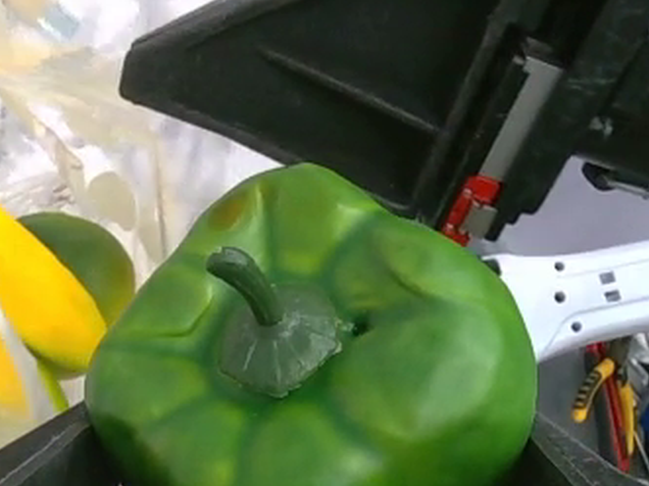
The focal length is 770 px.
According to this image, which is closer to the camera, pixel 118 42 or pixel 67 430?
pixel 67 430

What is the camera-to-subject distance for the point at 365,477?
4.06 inches

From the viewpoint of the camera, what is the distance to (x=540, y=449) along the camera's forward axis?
11.6 centimetres

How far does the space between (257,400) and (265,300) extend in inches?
0.59

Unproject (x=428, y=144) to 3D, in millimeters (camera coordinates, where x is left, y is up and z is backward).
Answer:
(-25, 24, -192)

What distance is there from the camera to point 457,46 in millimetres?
182

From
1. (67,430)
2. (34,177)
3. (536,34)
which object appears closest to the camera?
(67,430)

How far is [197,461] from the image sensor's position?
0.108 meters

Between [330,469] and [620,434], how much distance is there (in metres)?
0.746

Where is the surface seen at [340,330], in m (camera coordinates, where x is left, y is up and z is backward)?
(-0.002, -0.013, -0.116)

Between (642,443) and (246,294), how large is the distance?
0.807 metres

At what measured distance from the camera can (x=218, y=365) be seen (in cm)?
11.6

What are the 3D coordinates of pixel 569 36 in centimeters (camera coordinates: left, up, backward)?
(-5.3, 4.4, -17.0)

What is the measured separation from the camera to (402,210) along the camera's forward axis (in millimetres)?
198

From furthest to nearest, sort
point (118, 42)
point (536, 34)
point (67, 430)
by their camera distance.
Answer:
point (118, 42) > point (536, 34) > point (67, 430)

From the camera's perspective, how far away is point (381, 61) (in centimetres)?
18.6

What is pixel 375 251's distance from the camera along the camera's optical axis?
0.398 feet

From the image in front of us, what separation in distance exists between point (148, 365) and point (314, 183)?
41 millimetres

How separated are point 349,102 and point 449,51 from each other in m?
0.027

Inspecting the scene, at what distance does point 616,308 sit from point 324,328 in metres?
0.336

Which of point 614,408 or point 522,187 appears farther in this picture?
point 614,408

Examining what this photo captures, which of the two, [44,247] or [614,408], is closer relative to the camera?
[44,247]

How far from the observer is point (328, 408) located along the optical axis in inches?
4.27
